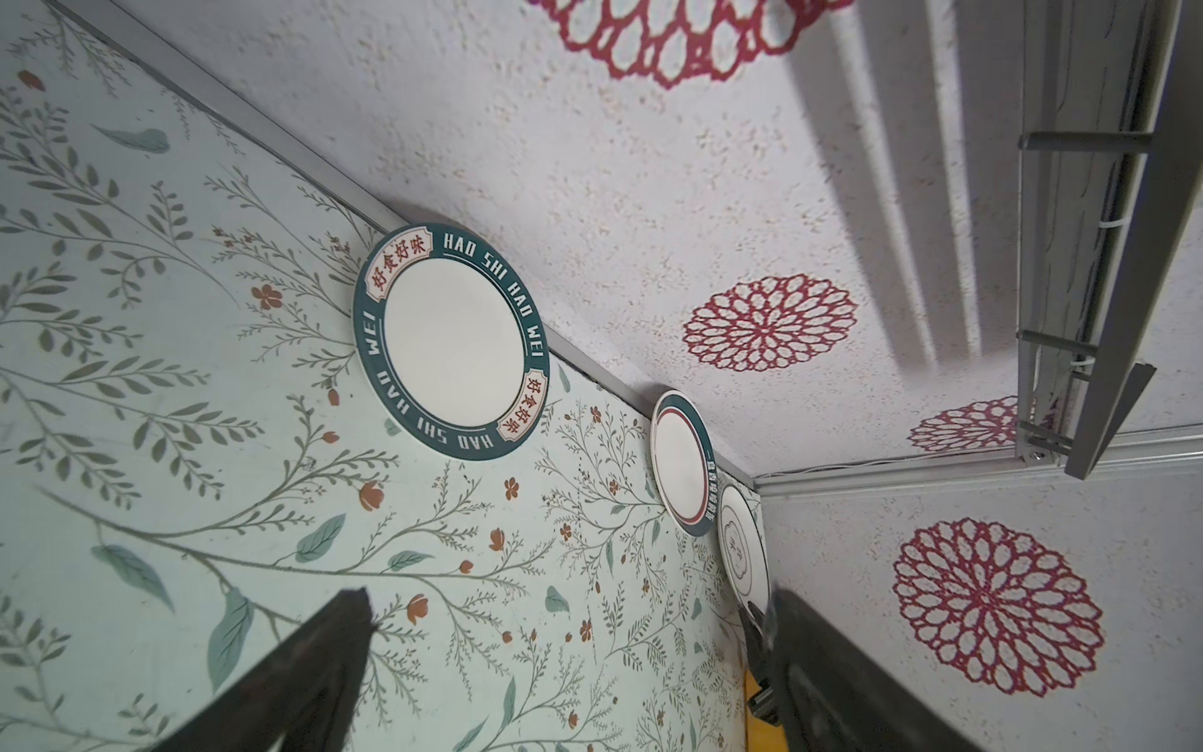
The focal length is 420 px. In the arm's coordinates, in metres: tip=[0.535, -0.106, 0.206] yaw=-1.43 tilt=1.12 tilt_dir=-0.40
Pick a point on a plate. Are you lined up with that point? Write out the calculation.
Plate: at (448, 324)
Spot straight below the gripper: (277, 592)
Offset right in the picture ≈ 0.075 m
Offset up in the picture ≈ 0.178 m
Picture right, in the arm's axes = (cos(yaw), sin(yaw)) = (cos(-1.43), sin(-1.43)) = (0.140, -0.990)
Picture up, in the arm's axes = (-sin(yaw), cos(yaw)) = (0.990, 0.140)
Move = offset right × picture right + offset up × picture up = 0.075 × (0.140, -0.990) + 0.178 × (0.990, 0.140) = (0.187, -0.049) m
Goal = tip + move = (0.535, -0.106) + (0.187, -0.049) = (0.722, -0.155) m
Distance to move = √(0.187² + (-0.049)²) = 0.193 m
Lined up (within 0.02 m)? 0.193 ≥ 0.02, so no
